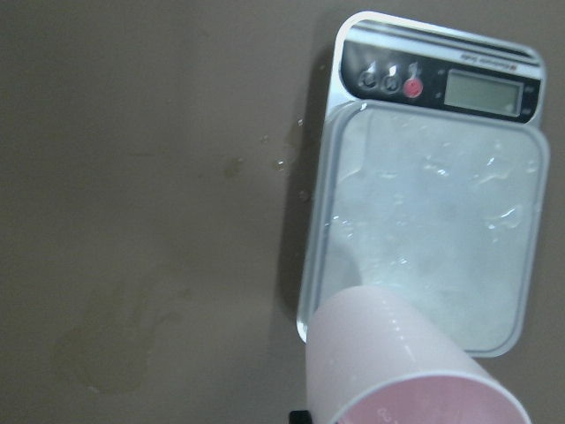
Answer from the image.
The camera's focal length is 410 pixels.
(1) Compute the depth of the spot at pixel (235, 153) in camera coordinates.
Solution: Approx. 258 millimeters.
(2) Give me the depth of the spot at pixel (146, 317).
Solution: Approx. 257 millimeters.
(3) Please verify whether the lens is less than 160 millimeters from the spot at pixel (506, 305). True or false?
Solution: False.
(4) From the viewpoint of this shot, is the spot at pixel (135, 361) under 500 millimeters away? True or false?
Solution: True.
